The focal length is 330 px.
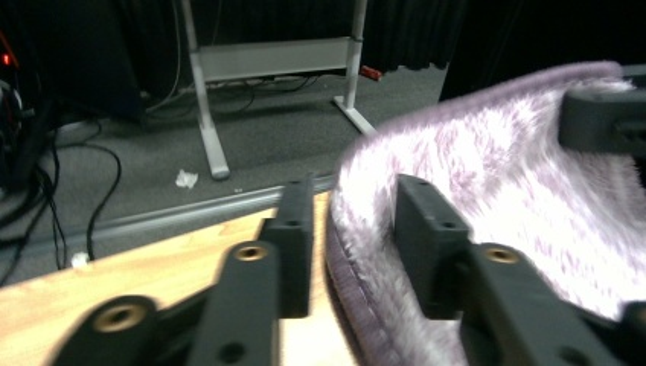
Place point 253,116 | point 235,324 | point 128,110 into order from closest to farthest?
1. point 235,324
2. point 128,110
3. point 253,116

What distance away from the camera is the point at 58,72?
4.674ft

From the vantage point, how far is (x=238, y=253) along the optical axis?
6.9 cm

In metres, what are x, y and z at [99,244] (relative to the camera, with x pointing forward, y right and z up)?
(1.069, -0.728, -0.200)

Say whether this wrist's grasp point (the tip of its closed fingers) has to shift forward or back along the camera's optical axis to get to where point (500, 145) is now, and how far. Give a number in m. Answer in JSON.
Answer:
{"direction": "forward", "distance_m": 0.026}

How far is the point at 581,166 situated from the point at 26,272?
1328 millimetres

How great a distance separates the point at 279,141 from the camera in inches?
61.81

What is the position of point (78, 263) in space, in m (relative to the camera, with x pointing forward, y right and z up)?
(1.012, -0.756, -0.246)

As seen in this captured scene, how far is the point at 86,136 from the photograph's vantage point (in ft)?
4.896

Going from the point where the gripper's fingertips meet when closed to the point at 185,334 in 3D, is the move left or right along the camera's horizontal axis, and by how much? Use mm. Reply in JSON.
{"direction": "left", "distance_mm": 35}

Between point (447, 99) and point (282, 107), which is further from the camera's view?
point (282, 107)

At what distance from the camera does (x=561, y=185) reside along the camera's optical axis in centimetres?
14.1

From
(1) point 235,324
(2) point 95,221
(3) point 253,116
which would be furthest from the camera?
(3) point 253,116

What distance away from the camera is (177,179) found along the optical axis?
1.326m

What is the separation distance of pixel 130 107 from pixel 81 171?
1.077 feet

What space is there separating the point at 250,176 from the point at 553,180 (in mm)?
1298

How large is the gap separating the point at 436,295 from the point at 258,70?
1588 mm

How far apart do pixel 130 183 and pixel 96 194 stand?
117 mm

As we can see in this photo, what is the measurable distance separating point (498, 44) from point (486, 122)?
4.316 ft

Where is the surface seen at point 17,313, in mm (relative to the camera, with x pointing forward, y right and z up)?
(281, -261, -111)

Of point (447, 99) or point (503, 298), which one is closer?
point (503, 298)

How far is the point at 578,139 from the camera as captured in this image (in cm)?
13.0

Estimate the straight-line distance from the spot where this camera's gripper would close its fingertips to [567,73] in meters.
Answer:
0.108

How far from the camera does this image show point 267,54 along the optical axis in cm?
149.8

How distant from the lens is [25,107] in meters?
1.359

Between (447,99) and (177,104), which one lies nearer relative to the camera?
(447,99)

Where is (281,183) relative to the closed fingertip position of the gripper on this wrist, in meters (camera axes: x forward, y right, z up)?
(1.238, -0.182, 0.006)
